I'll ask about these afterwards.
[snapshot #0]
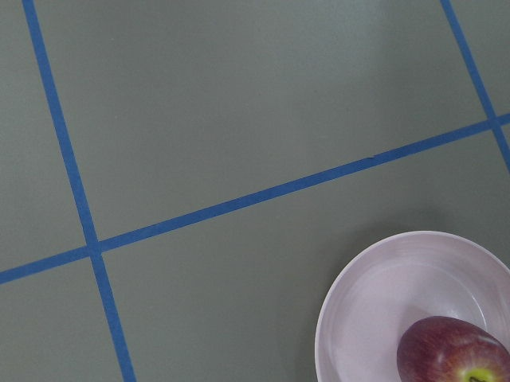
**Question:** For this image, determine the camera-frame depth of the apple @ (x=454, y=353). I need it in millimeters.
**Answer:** 275mm

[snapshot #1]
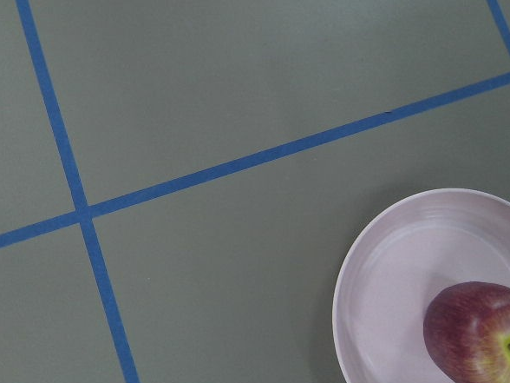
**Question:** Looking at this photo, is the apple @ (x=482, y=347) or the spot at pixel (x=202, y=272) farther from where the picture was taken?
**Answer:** the spot at pixel (x=202, y=272)

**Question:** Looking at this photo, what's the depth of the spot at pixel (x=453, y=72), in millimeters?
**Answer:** 368mm

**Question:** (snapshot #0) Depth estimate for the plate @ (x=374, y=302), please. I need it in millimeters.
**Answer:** 342mm

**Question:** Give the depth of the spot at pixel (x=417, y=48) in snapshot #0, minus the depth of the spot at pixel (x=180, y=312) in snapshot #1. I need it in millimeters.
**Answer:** 58mm

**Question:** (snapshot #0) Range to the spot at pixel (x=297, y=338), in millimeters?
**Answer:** 338mm

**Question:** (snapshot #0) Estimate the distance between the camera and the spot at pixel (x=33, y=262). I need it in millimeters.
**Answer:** 332mm

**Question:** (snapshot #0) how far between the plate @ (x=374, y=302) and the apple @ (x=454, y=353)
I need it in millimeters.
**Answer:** 79mm

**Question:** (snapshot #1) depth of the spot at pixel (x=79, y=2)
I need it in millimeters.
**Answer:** 348mm

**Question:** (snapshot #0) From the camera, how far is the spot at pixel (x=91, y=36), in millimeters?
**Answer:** 362mm

